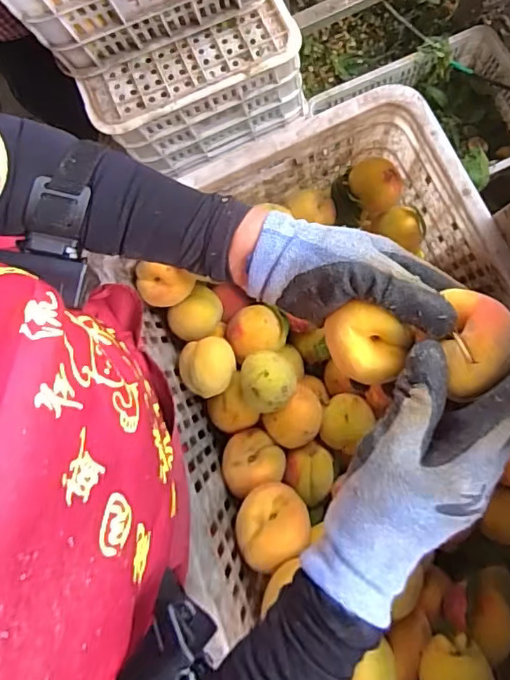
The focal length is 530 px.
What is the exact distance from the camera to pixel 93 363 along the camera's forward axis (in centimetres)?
32.2

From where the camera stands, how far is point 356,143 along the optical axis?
0.539 metres

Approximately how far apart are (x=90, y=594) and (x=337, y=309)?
189 millimetres

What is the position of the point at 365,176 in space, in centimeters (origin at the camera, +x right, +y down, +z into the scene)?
(13.4, -19.9, 58.8)

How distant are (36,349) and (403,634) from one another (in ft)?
1.505

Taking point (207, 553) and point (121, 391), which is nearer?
point (121, 391)

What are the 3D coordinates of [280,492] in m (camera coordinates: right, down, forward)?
(0.032, 0.132, 0.589)

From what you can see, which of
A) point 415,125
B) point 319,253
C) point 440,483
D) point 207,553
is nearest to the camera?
point 440,483

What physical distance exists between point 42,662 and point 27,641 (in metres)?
0.011

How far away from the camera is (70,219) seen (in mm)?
359

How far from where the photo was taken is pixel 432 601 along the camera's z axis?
0.611m

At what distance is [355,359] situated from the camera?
0.345m

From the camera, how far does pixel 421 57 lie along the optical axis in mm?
1181

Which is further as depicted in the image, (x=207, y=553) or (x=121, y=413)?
(x=207, y=553)

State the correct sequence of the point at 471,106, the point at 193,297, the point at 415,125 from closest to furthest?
the point at 415,125, the point at 193,297, the point at 471,106

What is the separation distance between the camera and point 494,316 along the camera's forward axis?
31.7cm

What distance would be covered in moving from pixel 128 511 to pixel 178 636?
0.265 ft

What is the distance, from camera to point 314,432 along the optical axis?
0.632m

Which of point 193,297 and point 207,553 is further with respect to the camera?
point 193,297

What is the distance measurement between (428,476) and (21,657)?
0.632 ft

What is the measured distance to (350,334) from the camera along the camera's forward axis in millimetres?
343

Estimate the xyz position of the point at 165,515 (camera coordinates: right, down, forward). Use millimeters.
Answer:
(-51, 96, 386)

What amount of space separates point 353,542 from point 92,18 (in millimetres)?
701
